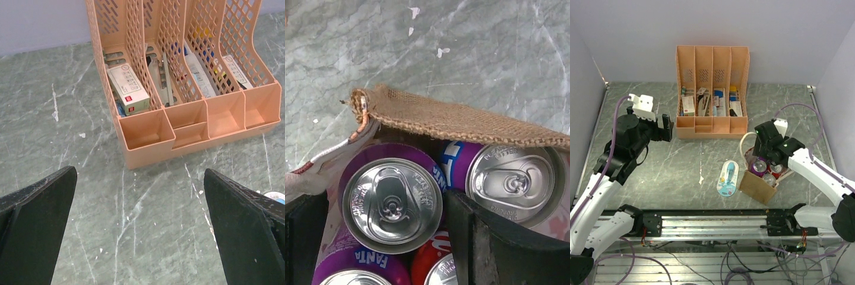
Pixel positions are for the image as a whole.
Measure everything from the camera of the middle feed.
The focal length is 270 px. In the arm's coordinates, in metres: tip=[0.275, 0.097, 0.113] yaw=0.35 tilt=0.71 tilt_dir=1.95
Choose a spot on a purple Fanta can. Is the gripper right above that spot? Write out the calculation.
Purple Fanta can: at (391, 204)
Where the gripper would land: (390, 190)
Error right in the picture ≈ 0.001 m
Error up in the picture ≈ -0.004 m
Picture right, in the arm's axes = (cos(yaw), sin(yaw)) = (cos(0.35), sin(0.35)) = (0.939, 0.343)
Picture up, in the arm's axes = (-sin(yaw), cos(yaw)) = (-0.343, 0.939)
Move = error right * picture right + error up * picture up = 0.001 * (0.939, 0.343) + (-0.004) * (-0.343, 0.939) = (0.002, -0.003) m
Target = tip + move = (0.275, 0.097) + (0.002, -0.003) = (0.277, 0.094) m
Length of the move = sqrt(0.002^2 + (-0.003)^2) = 0.004 m
Lined up (within 0.02 m)? 0.004 < 0.02, so yes
